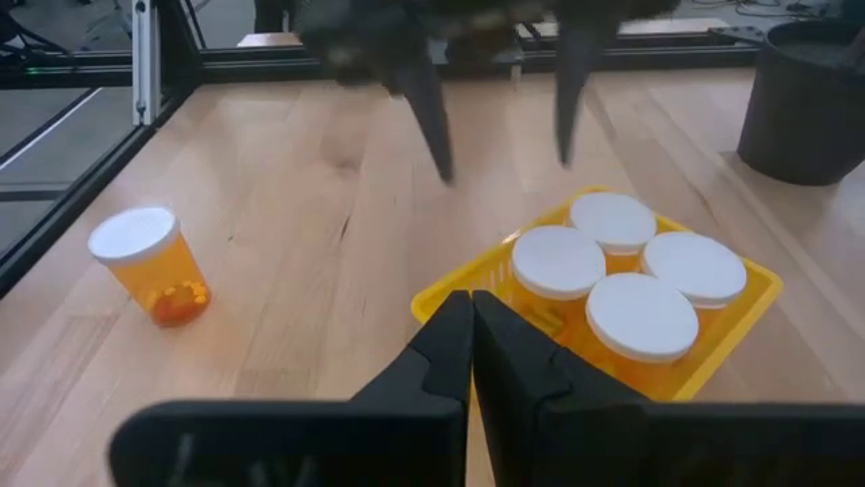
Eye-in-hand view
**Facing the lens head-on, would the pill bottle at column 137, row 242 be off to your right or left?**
right

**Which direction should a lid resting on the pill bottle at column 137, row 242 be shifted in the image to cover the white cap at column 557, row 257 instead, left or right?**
right

